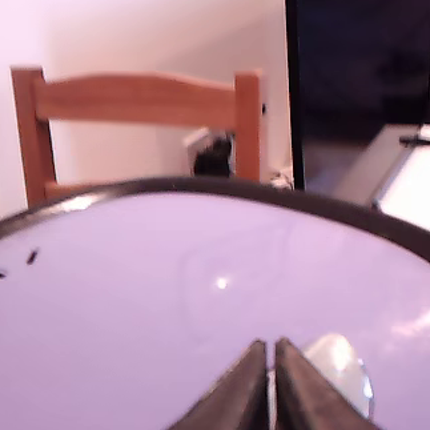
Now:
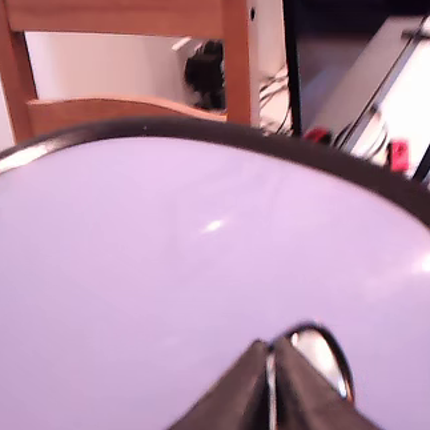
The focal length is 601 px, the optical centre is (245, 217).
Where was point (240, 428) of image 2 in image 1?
on the gripper
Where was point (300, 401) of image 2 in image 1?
on the gripper
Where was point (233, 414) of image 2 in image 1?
on the gripper
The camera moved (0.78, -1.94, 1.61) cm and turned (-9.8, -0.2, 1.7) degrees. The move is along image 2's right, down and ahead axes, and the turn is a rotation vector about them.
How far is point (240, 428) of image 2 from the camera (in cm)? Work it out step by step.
Same point in image 1: it moves with the camera, so can't triangulate
Depth by eye ≈ 9.2 cm
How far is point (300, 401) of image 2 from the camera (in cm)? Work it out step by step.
Same point in image 1: it moves with the camera, so can't triangulate
Depth by eye ≈ 10.0 cm
